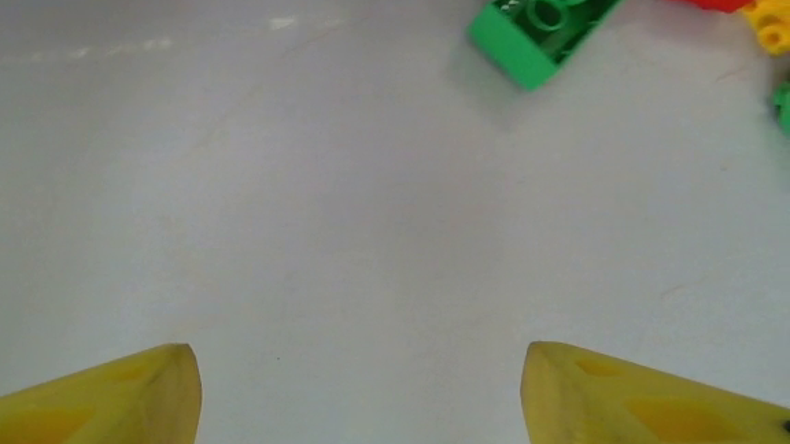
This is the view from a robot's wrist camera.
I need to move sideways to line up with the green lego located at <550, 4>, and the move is 6 cm right.
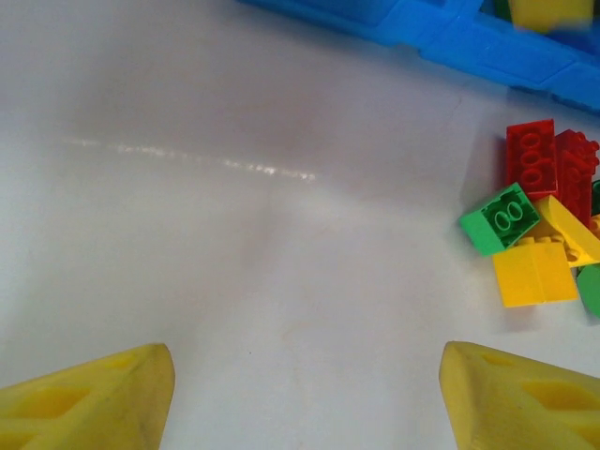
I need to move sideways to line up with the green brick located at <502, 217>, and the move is 13 cm right.
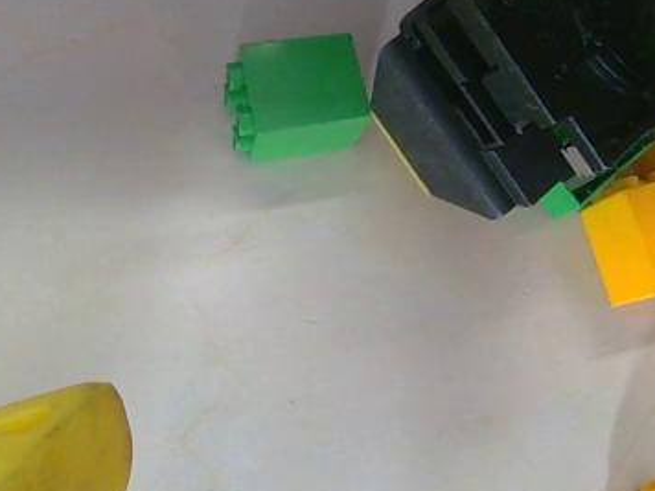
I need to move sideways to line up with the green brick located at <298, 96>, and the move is 3 cm left.
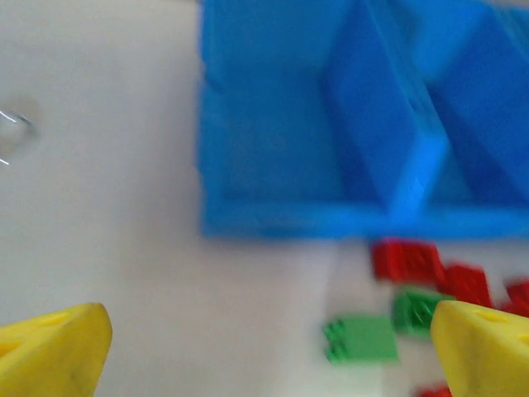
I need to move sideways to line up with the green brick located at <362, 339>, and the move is 6 cm right.
